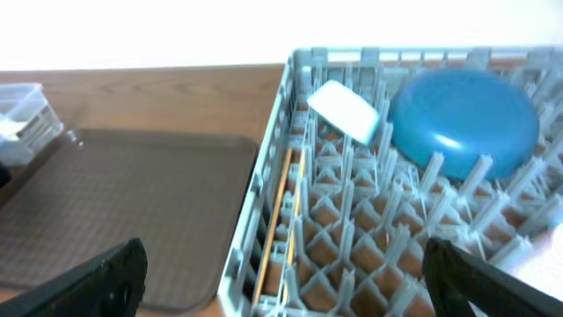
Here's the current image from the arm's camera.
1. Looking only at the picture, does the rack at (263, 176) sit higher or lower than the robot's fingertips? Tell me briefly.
The rack at (263, 176) is higher in the picture.
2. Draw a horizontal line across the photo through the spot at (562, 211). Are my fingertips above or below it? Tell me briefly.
The fingertips appear below the spot at (562, 211) in the photo.
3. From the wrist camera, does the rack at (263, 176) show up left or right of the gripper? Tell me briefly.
For the rack at (263, 176), it's left.
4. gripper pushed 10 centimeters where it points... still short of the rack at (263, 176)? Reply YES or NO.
YES
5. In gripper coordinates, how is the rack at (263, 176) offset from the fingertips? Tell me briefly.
Move 2.1 centimeters left, 9.7 centimeters down and 23.9 centimeters forward.
